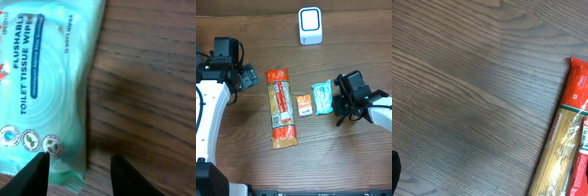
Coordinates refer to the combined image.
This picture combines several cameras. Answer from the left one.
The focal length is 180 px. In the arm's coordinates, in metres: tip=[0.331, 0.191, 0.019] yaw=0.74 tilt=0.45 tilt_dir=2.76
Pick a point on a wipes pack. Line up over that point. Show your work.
Wipes pack: at (39, 81)
Where the gripper would land: (86, 152)
Error right in the picture ≈ -0.027 m
Error up in the picture ≈ 0.043 m
Picture right, in the arm's axes = (cos(yaw), sin(yaw)) = (cos(0.74), sin(0.74)) = (0.738, 0.674)
Picture up, in the arm's axes = (-sin(yaw), cos(yaw)) = (-0.674, 0.738)
Move = error right × picture right + error up × picture up = -0.027 × (0.738, 0.674) + 0.043 × (-0.674, 0.738) = (-0.049, 0.014) m
Target = tip + move = (0.331, 0.191) + (-0.049, 0.014) = (0.282, 0.205) m
Distance to move = √((-0.049)² + 0.014²) = 0.051 m
Lined up before the move (within 0.02 m)? 0.051 ≥ 0.02, so no
